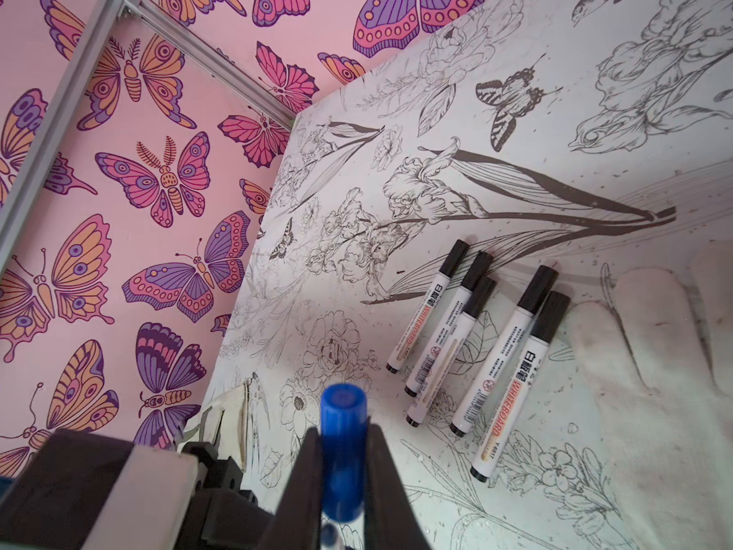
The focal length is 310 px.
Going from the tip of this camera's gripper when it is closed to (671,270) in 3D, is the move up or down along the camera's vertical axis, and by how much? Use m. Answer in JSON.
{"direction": "up", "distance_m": 0.052}

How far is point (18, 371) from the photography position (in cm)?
49.1

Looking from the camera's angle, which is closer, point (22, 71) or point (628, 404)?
point (628, 404)

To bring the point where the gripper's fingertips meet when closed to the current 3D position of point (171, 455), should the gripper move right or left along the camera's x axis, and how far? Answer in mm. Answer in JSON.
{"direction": "left", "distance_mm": 57}

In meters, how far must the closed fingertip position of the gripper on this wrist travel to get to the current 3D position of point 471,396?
0.181

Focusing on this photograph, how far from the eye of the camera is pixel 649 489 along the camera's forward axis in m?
0.181

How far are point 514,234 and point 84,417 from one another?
2.585ft

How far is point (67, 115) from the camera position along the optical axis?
0.482m

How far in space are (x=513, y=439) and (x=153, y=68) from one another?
2.635 ft

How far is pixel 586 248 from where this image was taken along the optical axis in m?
0.239

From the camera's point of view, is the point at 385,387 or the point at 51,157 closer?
the point at 385,387

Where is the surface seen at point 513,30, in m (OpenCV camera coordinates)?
(0.156, -0.244, 0.341)

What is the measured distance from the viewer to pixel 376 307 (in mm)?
364

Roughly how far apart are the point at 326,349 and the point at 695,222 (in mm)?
343

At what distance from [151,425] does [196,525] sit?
663 millimetres

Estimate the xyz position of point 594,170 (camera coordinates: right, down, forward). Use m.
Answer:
(0.172, -0.074, 0.249)

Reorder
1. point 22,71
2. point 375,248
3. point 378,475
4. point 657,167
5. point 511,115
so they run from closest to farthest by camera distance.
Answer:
1. point 378,475
2. point 657,167
3. point 511,115
4. point 375,248
5. point 22,71

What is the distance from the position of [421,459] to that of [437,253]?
0.180m

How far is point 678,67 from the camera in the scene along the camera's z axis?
232 millimetres

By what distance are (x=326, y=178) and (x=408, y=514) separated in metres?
0.517

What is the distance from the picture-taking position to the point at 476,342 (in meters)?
0.275

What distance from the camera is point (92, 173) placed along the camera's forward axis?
0.531 meters

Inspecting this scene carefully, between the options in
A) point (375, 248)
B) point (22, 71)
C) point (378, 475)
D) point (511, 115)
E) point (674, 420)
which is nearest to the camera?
point (378, 475)

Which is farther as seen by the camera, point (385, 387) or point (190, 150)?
point (190, 150)

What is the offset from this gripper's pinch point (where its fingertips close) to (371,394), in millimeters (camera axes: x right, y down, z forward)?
(11, 69, 238)

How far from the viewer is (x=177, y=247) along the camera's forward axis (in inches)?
25.10

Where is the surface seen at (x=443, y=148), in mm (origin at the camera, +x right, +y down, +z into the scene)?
(86, -136, 363)
